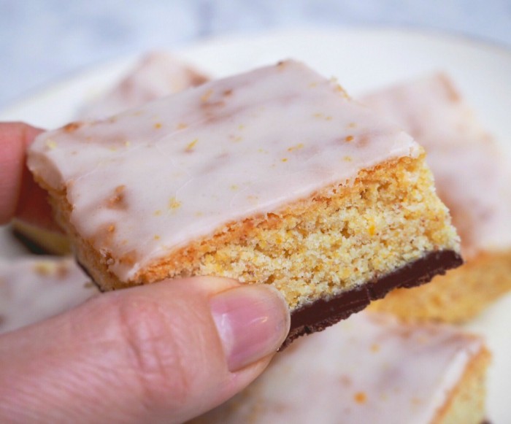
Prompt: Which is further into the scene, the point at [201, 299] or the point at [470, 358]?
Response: point at [470, 358]

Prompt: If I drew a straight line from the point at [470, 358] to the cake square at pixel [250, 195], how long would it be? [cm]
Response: 7.3

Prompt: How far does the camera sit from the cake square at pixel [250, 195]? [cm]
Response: 13.8

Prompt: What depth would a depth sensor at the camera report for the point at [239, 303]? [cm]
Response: 13.6

